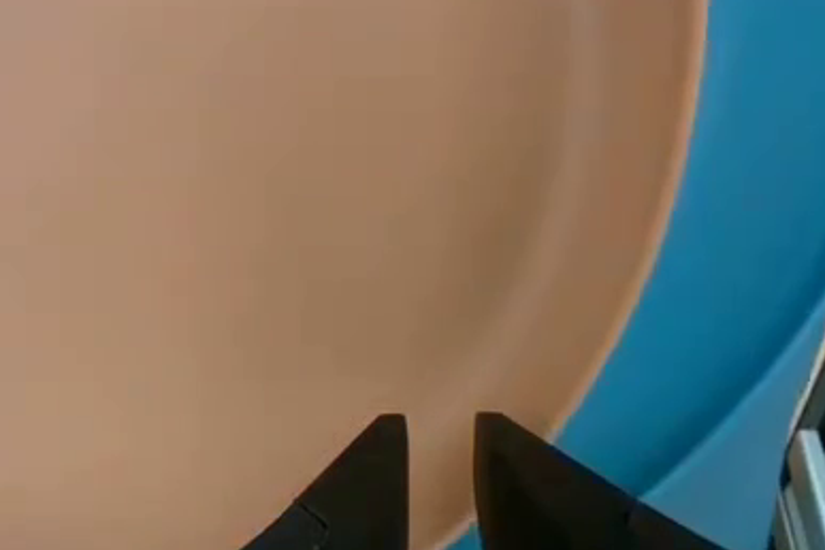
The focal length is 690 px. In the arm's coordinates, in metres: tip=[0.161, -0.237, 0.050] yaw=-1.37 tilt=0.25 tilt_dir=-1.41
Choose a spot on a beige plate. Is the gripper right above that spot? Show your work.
Beige plate: at (156, 201)
Spot straight below the gripper: (381, 366)
Gap right in the picture: about -0.040 m
Gap up in the picture: about 0.034 m
Picture right, in the arm's axes = (cos(yaw), sin(yaw)) = (cos(-1.37), sin(-1.37)) = (0.199, -0.980)
Picture up, in the arm's axes = (-sin(yaw), cos(yaw)) = (0.980, 0.199)
Move = gap right * picture right + gap up * picture up = -0.040 * (0.199, -0.980) + 0.034 * (0.980, 0.199) = (0.025, 0.046) m
Goal = tip + move = (0.161, -0.237) + (0.025, 0.046) = (0.186, -0.191) m
Distance to move = sqrt(0.025^2 + 0.046^2) = 0.052 m
Lined up (within 0.02 m)? 0.052 >= 0.02, so no
